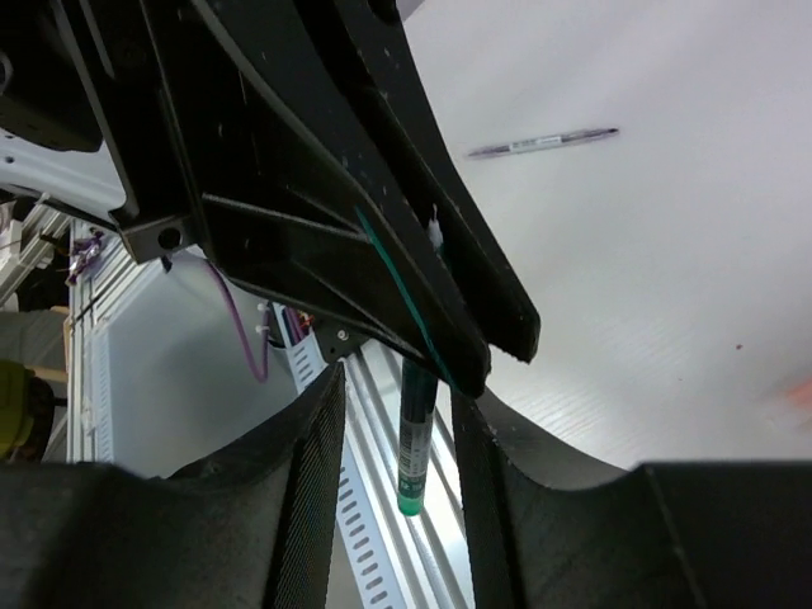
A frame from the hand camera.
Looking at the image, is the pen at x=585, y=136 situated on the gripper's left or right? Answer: right
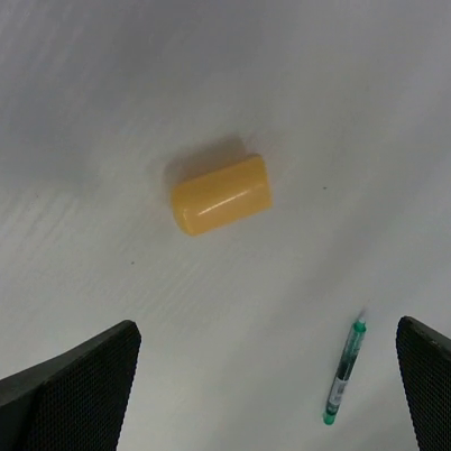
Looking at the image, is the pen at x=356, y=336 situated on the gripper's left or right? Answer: right
